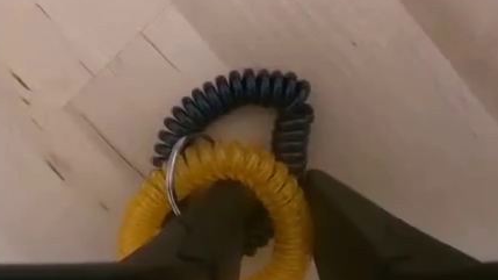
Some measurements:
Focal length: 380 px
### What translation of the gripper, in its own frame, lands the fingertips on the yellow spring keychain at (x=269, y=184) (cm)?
left by 0.3 centimetres / up by 0.7 centimetres / back by 1.1 centimetres

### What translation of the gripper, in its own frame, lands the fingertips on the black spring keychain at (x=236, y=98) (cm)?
left by 1.2 centimetres / up by 2.6 centimetres / forward by 0.3 centimetres

